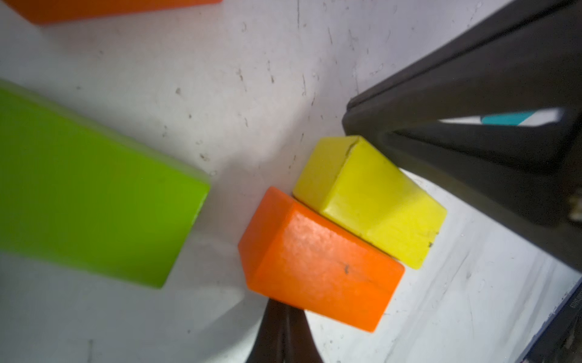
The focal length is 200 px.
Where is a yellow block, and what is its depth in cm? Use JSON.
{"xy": [352, 185], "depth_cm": 7.4}
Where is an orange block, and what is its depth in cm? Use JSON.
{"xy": [308, 263], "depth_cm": 7.0}
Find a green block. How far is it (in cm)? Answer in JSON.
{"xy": [102, 203], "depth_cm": 4.8}
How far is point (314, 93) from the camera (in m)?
0.097
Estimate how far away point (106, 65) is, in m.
0.069
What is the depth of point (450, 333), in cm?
15.6
